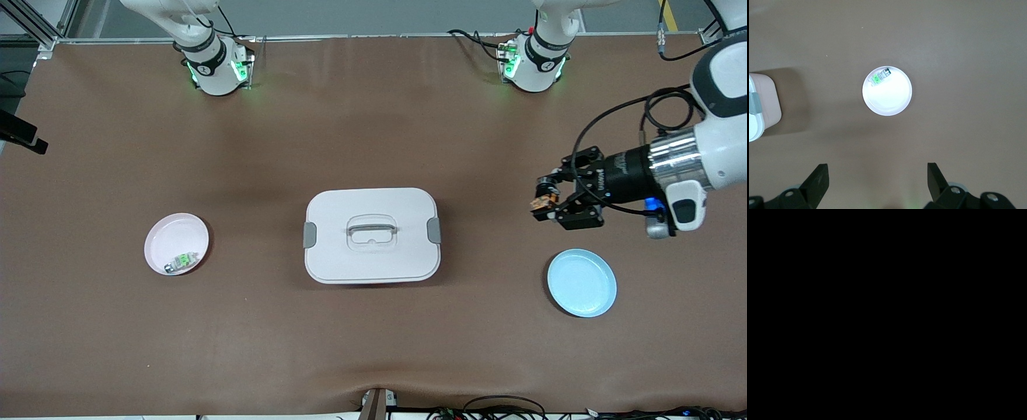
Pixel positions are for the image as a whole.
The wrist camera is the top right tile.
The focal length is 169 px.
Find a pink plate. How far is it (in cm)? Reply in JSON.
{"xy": [887, 91], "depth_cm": 64.2}
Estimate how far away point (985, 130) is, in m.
0.660
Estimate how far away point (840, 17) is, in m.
0.604
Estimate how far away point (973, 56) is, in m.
0.615
